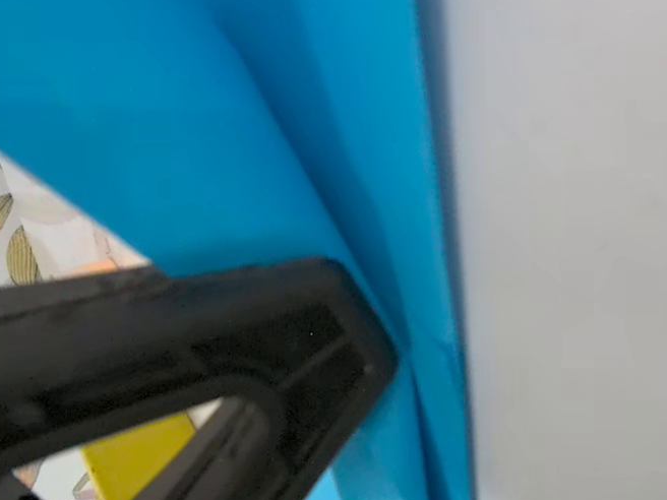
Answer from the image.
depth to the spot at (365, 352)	2.9 inches
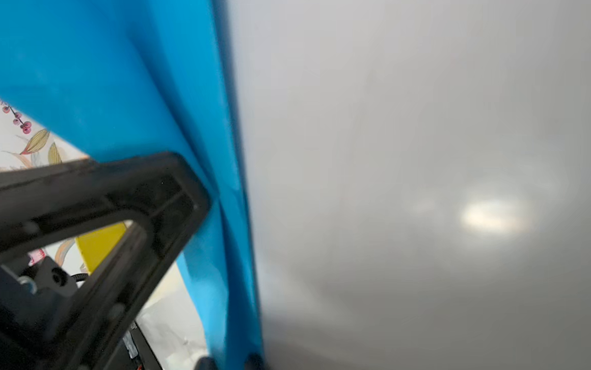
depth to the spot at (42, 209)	2.2 inches
